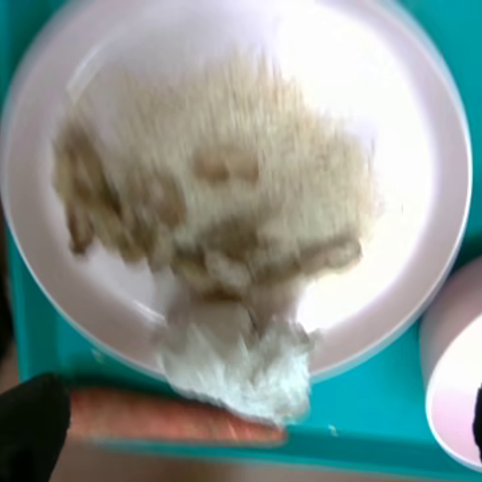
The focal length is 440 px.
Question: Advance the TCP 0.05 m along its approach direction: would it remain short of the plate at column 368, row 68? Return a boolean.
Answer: True

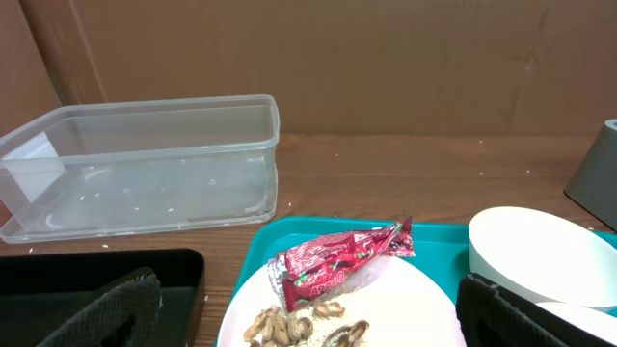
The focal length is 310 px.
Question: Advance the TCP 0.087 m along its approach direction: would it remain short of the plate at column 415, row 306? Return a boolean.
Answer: True

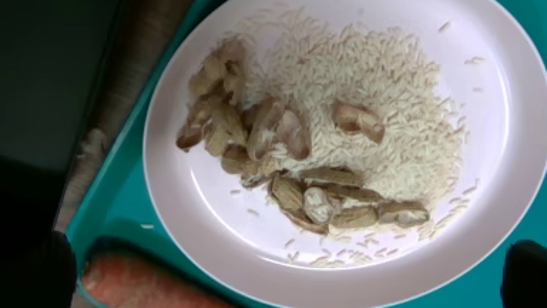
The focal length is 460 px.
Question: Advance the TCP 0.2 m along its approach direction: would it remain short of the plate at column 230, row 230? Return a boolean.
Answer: False

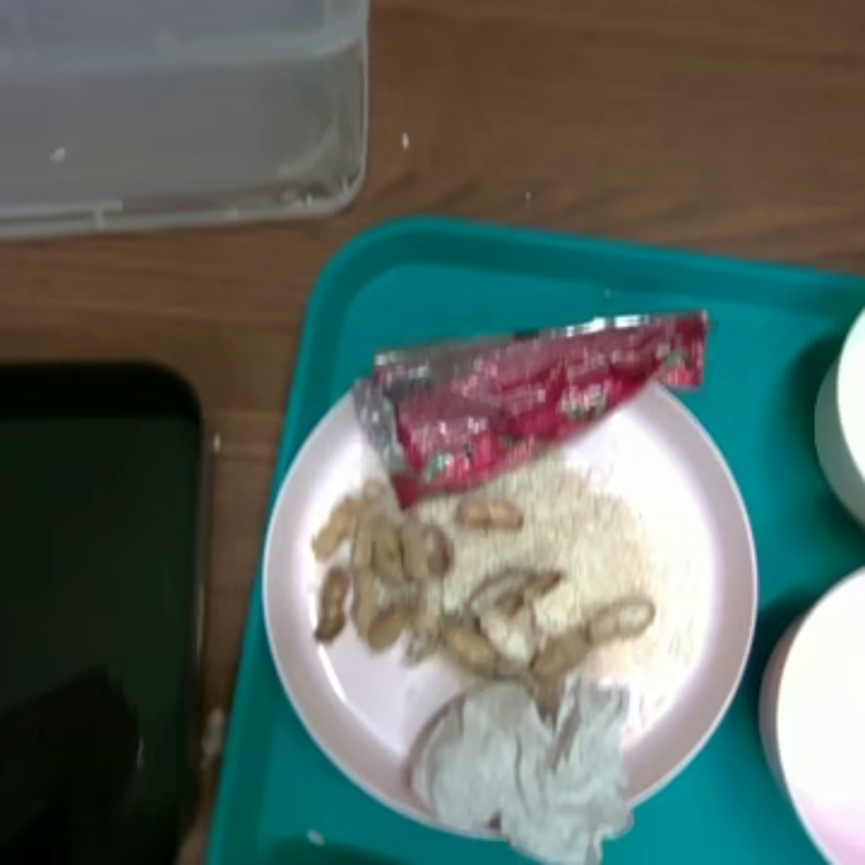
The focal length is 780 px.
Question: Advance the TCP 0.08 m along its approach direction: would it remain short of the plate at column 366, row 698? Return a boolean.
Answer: True

